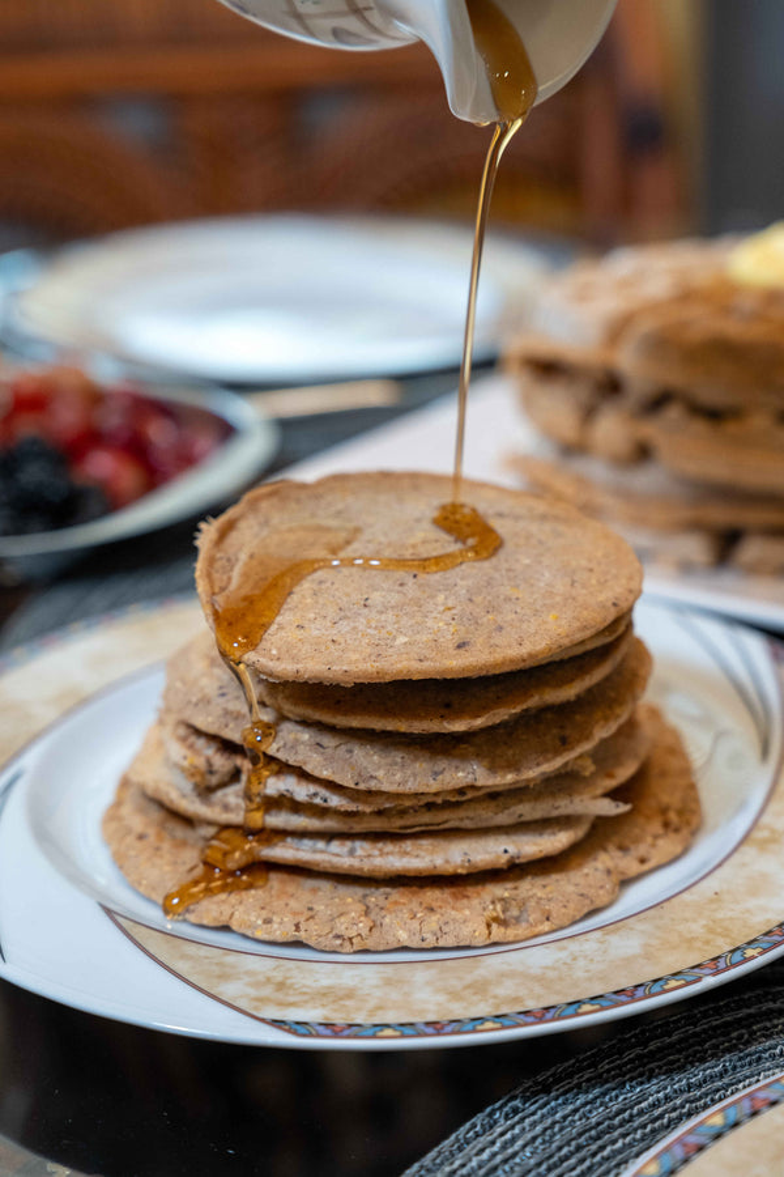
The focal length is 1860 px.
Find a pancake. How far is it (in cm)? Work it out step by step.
Position in the image: (422, 900)
Opposite edges: (140, 889), (684, 848)
Apparent size = √((684 − 140)² + (889 − 848)²) = 546 px
Real size ≈ 12.3 cm
Depth = focal length × real size / apparent size = 1860 × 12.3 / 546 = 41.9 cm
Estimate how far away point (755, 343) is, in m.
0.591
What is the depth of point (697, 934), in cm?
39.6
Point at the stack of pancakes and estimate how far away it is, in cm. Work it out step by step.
Position in the image: (413, 725)
Opposite edges: (131, 767), (653, 709)
Apparent size = √((653 − 131)² + (767 − 709)²) = 525 px
Real size ≈ 12.0 cm
Depth = focal length × real size / apparent size = 1860 × 12.0 / 525 = 42.5 cm
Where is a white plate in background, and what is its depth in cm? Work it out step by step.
Position in the image: (277, 297)
Opposite edges: (7, 309), (528, 289)
Apparent size = √((528 − 7)² + (309 − 289)²) = 521 px
Real size ≈ 25.4 cm
Depth = focal length × real size / apparent size = 1860 × 25.4 / 521 = 90.7 cm
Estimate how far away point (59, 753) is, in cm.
48.0
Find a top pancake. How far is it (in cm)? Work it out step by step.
Position in the image: (416, 606)
Opposite edges: (196, 570), (639, 590)
Apparent size = √((639 − 196)² + (590 − 570)²) = 443 px
Real size ≈ 10.3 cm
Depth = focal length × real size / apparent size = 1860 × 10.3 / 443 = 43.2 cm
